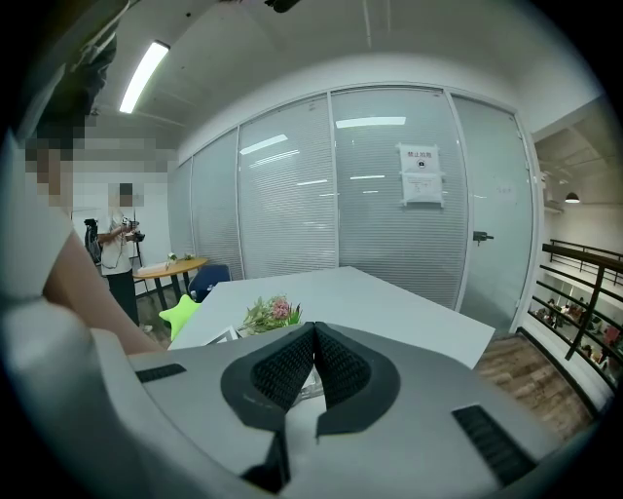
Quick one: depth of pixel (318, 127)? Approximately 106.4 cm
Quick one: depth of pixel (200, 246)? Approximately 184.9 cm
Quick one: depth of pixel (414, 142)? Approximately 85.2 cm
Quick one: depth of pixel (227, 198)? Approximately 151.4 cm
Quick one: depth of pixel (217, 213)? Approximately 161.0 cm
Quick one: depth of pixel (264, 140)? Approximately 125.0 cm
